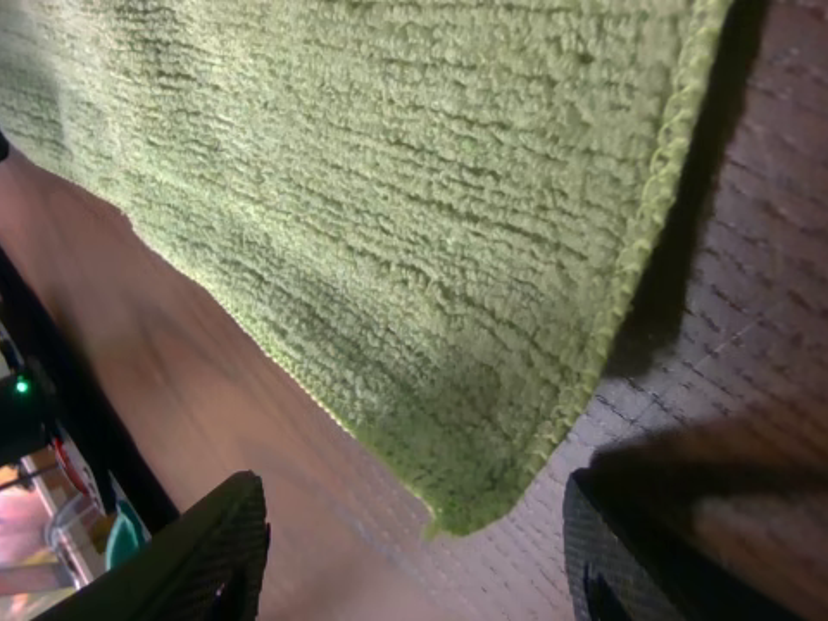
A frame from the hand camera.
tip-to-green cloth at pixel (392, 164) offset: Left: 3 mm / up: 53 mm / forward: 27 mm.
